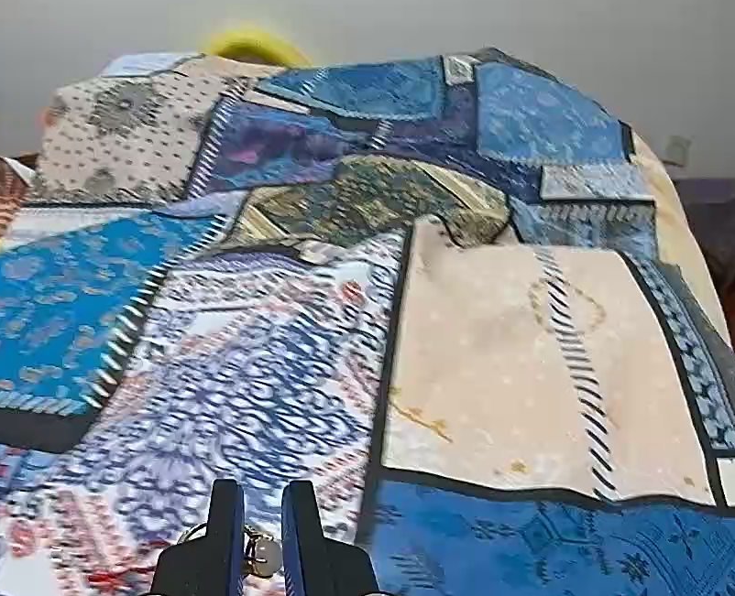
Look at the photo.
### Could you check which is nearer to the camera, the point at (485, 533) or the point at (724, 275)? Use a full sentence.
Comparing the point at (485, 533) with the point at (724, 275), the nearer to the camera is the point at (485, 533).

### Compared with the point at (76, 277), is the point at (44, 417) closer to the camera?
yes

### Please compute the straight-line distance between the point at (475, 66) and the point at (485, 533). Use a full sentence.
distance from the point at (475, 66) to the point at (485, 533) is roughly 73.0 cm

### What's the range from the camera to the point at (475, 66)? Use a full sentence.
Along the camera's viewing axis, the point at (475, 66) is 77.5 cm out.

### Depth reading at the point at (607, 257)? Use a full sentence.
The z-distance from the camera to the point at (607, 257) is 38.4 cm.

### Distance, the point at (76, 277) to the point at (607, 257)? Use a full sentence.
From the point at (76, 277) to the point at (607, 257) it is 38.8 cm.

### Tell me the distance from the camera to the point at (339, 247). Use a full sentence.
The point at (339, 247) lies at roughly 40.1 cm from the camera.

